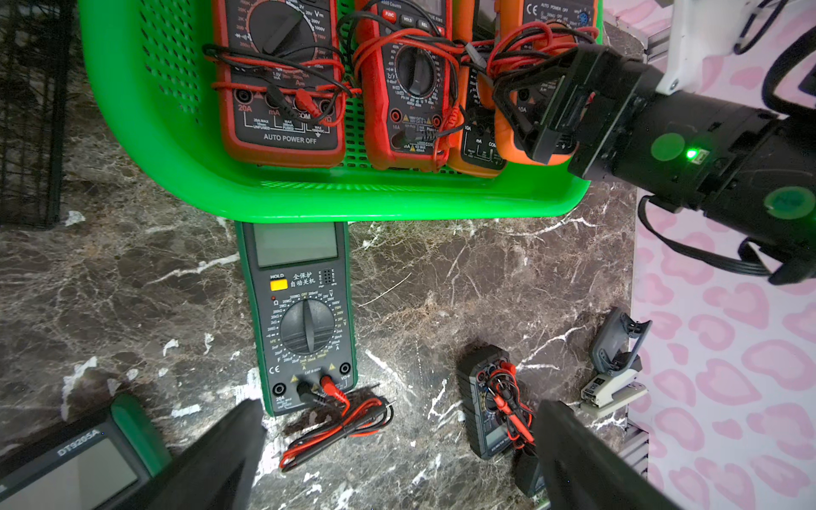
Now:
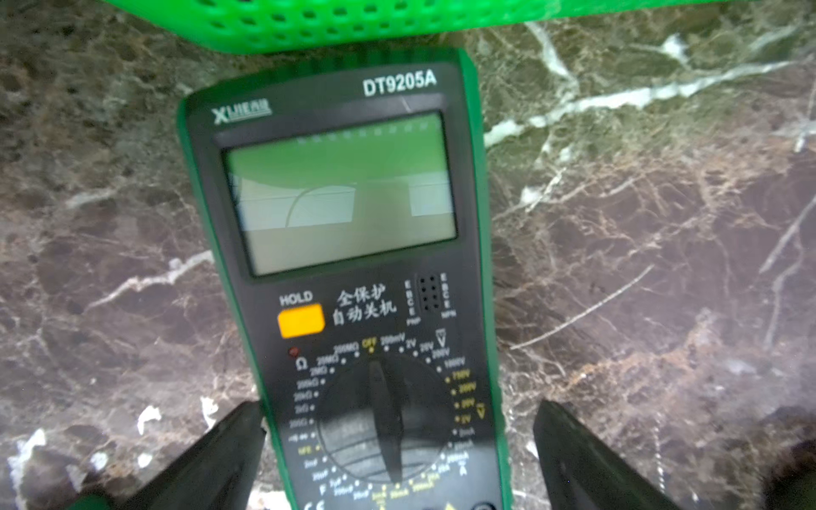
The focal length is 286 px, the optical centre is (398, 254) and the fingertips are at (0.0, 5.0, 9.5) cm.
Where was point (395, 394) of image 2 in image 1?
[313, 314]
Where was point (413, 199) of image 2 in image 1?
[322, 242]
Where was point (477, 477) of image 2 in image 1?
[343, 351]
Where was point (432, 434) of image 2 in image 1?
[326, 331]
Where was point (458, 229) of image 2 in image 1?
[338, 253]
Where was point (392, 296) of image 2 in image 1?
[314, 277]
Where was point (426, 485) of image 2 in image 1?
[323, 355]
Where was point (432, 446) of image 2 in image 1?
[326, 336]
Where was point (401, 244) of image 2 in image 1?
[317, 258]
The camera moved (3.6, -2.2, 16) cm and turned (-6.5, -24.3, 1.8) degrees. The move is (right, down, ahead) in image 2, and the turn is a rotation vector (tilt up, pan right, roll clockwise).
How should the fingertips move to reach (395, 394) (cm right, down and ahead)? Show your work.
Match in image 1: (313, 314)
Lens distortion: small
Corrected for the turn = (313, 314) rotated by (6.5, 24.3, -1.8) degrees = (439, 280)
Disparity in y = 280 − 394 = -114 px
Pixels from centre = 280 − 254 = 26 px
Depth = (focal length × move down − pixels from centre × move ahead) ÷ disparity = (286 × (-2.2) − 26 × 16) ÷ (-114) = (-629.2 − 416) ÷ (-114) = -1045.2 ÷ (-114) = 9.2 cm
Right of the camera ≈ -0.1 cm
Down from the camera ≈ 4.2 cm
From the fingertips = (right, down, depth) − fingertips = (-0.1, 4.2, 9.2) − (0.0, 5.0, 9.5) = (-0.1, -0.8, -0.3) cm
Would closing now pinch that exact spot? yes
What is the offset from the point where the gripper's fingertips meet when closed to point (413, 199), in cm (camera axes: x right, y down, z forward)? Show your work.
Match in image 1: (322, 242)
Lens distortion: small
Corrected for the turn = (322, 242) rotated by (6.5, 24.3, -1.8) degrees = (445, 210)
Disparity in x = 445 − 413 = 32 px
Pixels from centre = 445 − 398 = 47 px
Depth = (focal length × move right − pixels from centre × move ahead) ÷ disparity = (286 × 3.6 − 47 × 16) ÷ 32 = (1029.6 − 752) ÷ 32 = 277.6 ÷ 32 = 8.7 cm
Right of the camera ≈ 0.5 cm
Down from the camera ≈ -1.5 cm
From the fingertips = (right, down, depth) − fingertips = (0.5, -1.5, 8.7) − (0.0, 5.0, 9.5) = (0.5, -6.5, -0.8) cm
Would closing now pinch that exact spot? no
